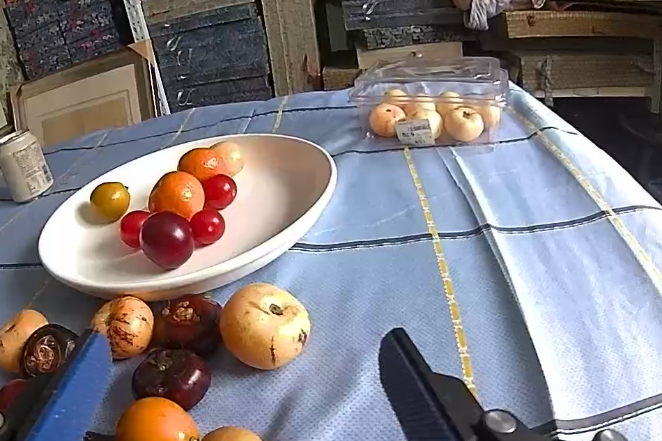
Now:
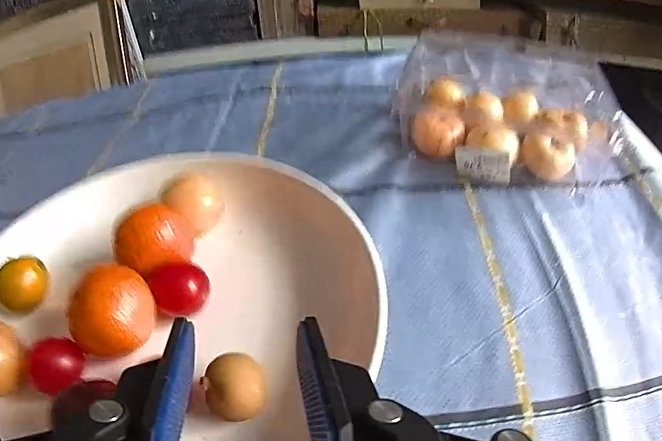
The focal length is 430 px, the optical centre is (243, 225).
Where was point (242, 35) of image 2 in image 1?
[259, 94]
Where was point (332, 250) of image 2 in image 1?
[309, 167]
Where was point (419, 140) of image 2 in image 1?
[373, 125]
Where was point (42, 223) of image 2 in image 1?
[123, 175]
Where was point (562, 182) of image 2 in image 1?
[477, 142]
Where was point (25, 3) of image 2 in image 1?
[67, 62]
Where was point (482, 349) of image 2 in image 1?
[404, 213]
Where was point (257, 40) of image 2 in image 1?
[271, 97]
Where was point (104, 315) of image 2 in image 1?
[176, 190]
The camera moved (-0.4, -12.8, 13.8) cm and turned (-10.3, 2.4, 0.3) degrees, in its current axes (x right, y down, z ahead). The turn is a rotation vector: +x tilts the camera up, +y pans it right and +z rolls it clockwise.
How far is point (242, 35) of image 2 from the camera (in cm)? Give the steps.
Same point in image 1: (259, 94)
Lens distortion: too large to triangulate
Depth: about 118.0 cm
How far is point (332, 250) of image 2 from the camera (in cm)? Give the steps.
Same point in image 1: (309, 167)
Lens distortion: small
Without the rotation = (309, 167) rotated by (10.3, -2.4, -0.3) degrees = (292, 86)
Disparity in y = 86 - 250 = -164 px
Pixels from centre = 86 - 225 = -139 px
Depth = (focal length * move down - pixels from centre * move ahead) / disparity = (430 * (-12.8) - (-139) * 13.8) / (-164) = (-5504 - (-1918.2)) / (-164) = -3585.8 / (-164) = 21.9 cm
